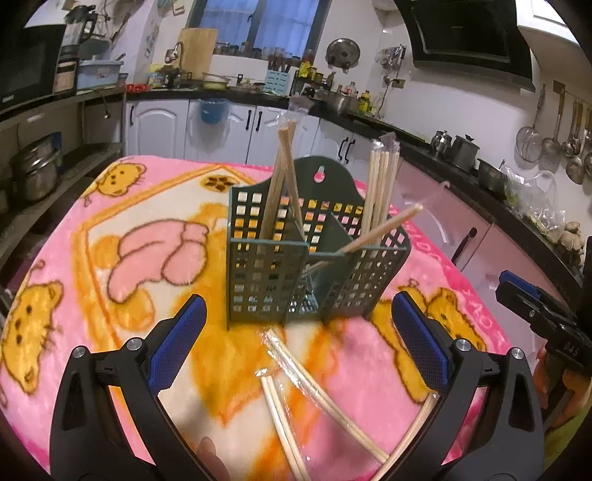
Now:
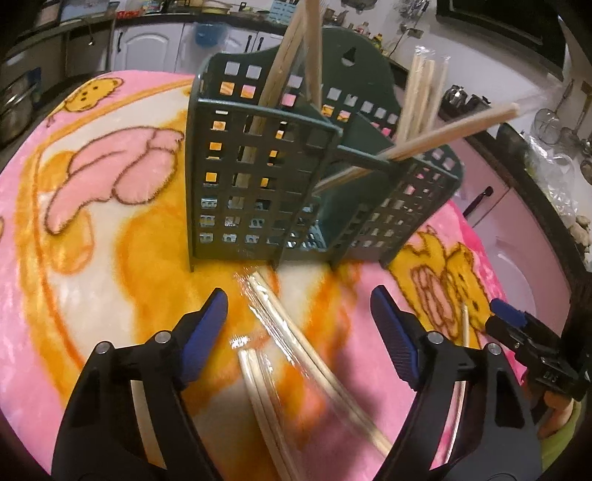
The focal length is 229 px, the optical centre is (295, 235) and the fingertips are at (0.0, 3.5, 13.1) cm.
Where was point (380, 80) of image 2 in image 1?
[344, 185]
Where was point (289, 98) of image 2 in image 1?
[282, 212]
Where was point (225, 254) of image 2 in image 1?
[249, 318]
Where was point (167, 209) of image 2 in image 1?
[205, 289]
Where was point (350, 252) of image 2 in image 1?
[337, 311]
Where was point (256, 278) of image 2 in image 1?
[271, 332]
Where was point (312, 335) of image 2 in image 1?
[310, 368]
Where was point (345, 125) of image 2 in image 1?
[324, 223]
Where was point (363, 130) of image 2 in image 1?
[334, 227]
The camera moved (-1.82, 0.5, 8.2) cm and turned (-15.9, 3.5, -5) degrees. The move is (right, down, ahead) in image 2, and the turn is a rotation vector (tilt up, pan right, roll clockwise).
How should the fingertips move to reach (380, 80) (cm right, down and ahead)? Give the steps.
In image 1: (344, 185)
Lens distortion: too large to triangulate
Estimated depth ≈ 13.6 cm
Right of the camera ≈ 6.4 cm
Down from the camera ≈ -11.8 cm
From the fingertips = (right, down, depth) - fingertips = (6.4, -11.8, 13.6) - (0.0, 3.5, 13.1) = (6.4, -15.3, 0.5) cm
Between the fingers? no
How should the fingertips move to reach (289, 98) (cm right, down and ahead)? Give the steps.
In image 1: (282, 212)
Lens distortion: too large to triangulate
Estimated depth ≈ 13.7 cm
Right of the camera ≈ -0.4 cm
Down from the camera ≈ -9.4 cm
From the fingertips = (right, down, depth) - fingertips = (-0.4, -9.4, 13.7) - (0.0, 3.5, 13.1) = (-0.4, -12.9, 0.6) cm
Between the fingers? no
